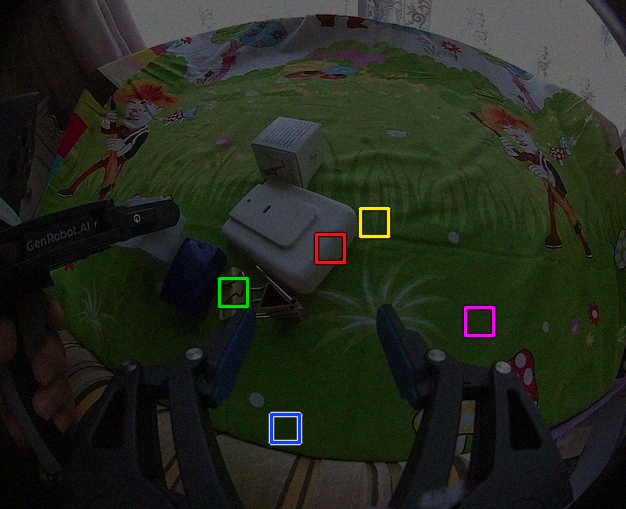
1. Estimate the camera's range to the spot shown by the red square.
14.0cm.
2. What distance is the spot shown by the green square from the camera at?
14.0cm.
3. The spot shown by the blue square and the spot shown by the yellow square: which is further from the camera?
The spot shown by the yellow square.
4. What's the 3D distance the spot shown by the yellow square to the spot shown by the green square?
10.9cm.
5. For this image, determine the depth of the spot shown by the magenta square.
13.2cm.
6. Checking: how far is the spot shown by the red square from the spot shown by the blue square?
11.6cm.
